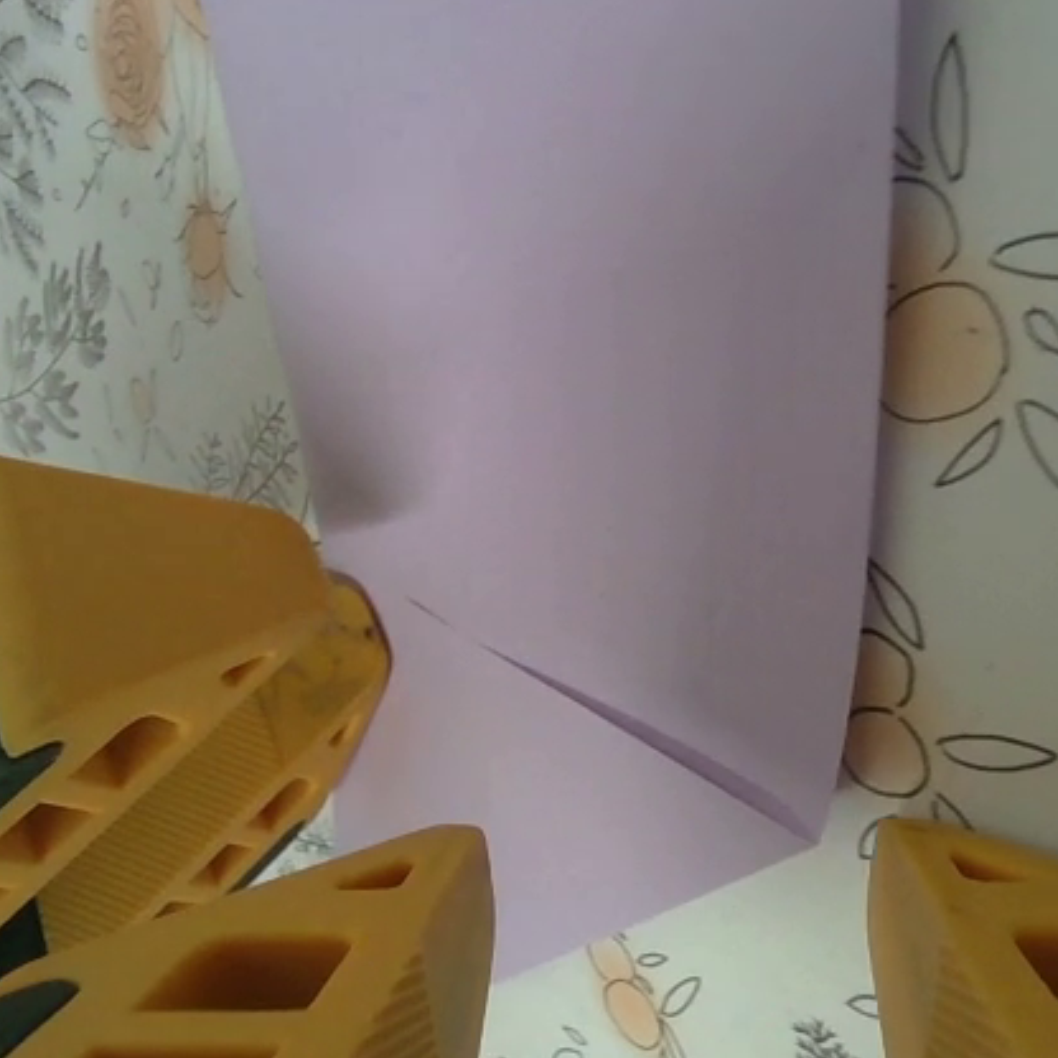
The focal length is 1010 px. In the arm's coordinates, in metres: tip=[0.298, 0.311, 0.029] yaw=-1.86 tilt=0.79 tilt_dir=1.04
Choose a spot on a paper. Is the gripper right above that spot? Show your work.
Paper: at (563, 151)
Where the gripper would land: (778, 814)
Error right in the picture ≈ -0.028 m
Error up in the picture ≈ 0.065 m
Picture right, in the arm's axes = (cos(yaw), sin(yaw)) = (cos(-1.86), sin(-1.86)) = (-0.285, -0.958)
Picture up, in the arm's axes = (-sin(yaw), cos(yaw)) = (0.958, -0.285)
Move = error right × picture right + error up × picture up = -0.028 × (-0.285, -0.958) + 0.065 × (0.958, -0.285) = (0.070, 0.008) m
New position = tip + move = (0.298, 0.311) + (0.070, 0.008) = (0.368, 0.319) m
Length of the move = √(0.070² + 0.008²) = 0.070 m
Lined up (within 0.02 m)? 0.070 ≥ 0.02, so no
